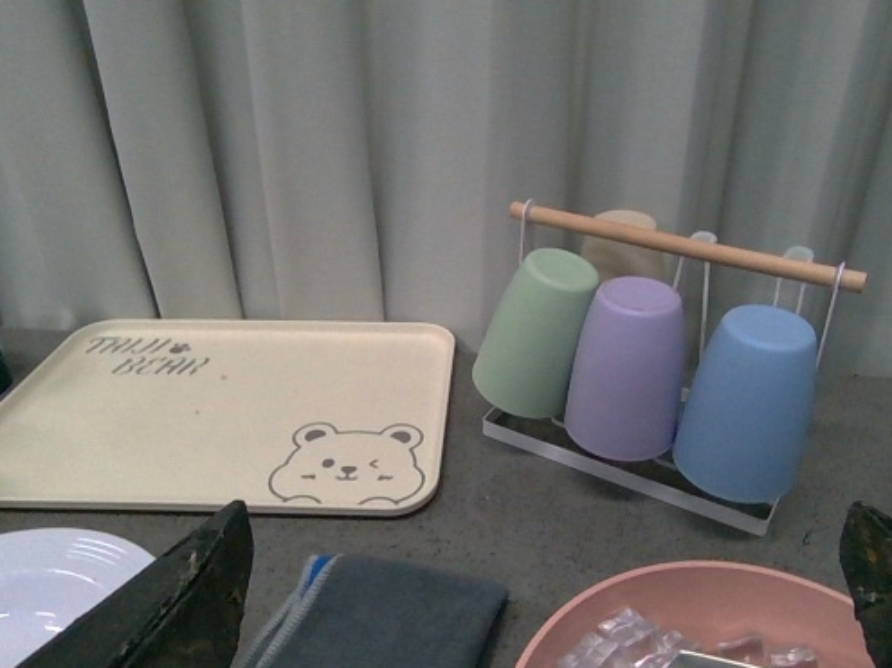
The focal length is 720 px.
Along the gripper's pointing direction, would the pink bowl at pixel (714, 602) lie beyond a 7 centimeters advance?
[a] Yes
[b] No
-> a
how far is the pink bowl off the gripper centerline, left or right?
[a] 10.6 centimeters left
[b] 10.6 centimeters right
-> b
Is the cup rack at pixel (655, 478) to the gripper's left or to its right?
[a] right
[b] left
-> a
The cup rack: still ahead of the fingertips after they advance 51 centimeters in the direction they face?
[a] No
[b] Yes
-> a
What's the image-vertical offset of the pink bowl from the gripper's line in the wrist camera?
[a] 19.9 centimeters up
[b] 19.9 centimeters down
-> b
